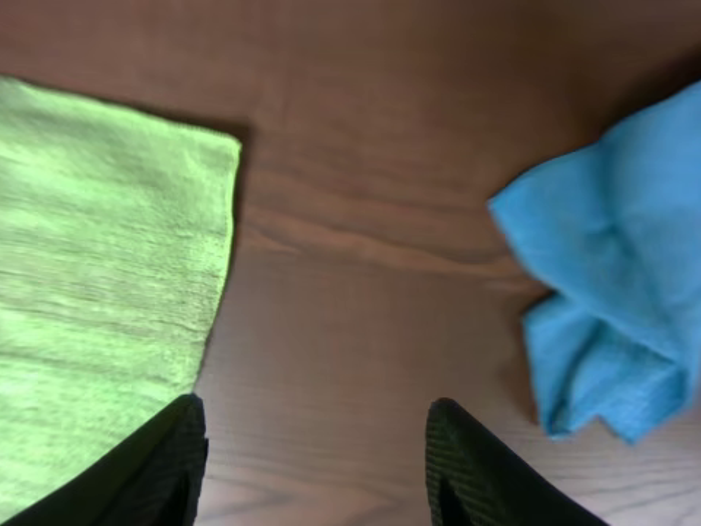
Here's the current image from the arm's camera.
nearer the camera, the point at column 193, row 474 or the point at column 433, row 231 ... the point at column 193, row 474
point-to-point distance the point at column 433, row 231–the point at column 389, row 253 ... 3.6 cm
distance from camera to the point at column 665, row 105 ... 34.1 cm
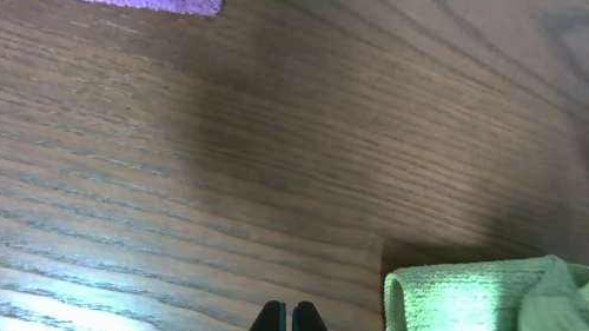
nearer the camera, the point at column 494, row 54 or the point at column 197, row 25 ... the point at column 197, row 25
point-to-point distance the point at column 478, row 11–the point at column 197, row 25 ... 18.5 cm
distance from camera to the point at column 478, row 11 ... 26.0 cm
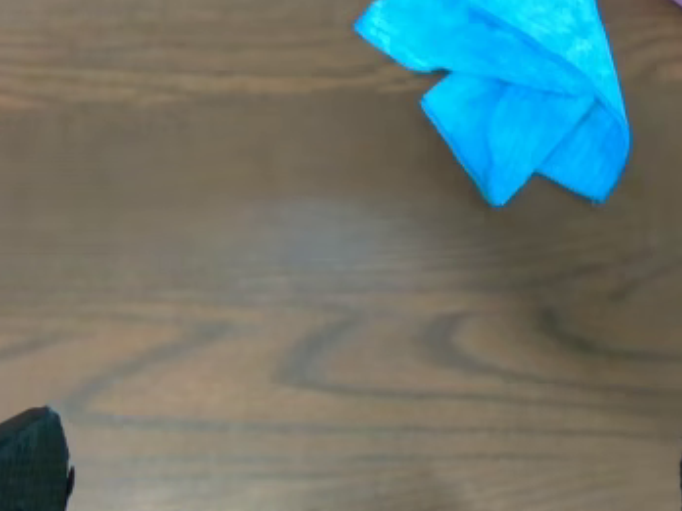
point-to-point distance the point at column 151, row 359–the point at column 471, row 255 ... 22.1 cm
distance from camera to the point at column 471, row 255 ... 43.5 cm
